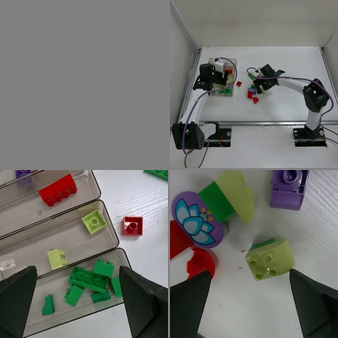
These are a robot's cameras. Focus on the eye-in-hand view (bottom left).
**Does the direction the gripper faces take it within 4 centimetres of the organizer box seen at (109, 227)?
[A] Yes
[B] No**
B

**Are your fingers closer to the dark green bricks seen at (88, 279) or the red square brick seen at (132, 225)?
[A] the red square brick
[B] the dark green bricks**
B

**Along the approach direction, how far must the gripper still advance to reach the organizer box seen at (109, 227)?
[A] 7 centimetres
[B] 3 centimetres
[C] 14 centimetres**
C

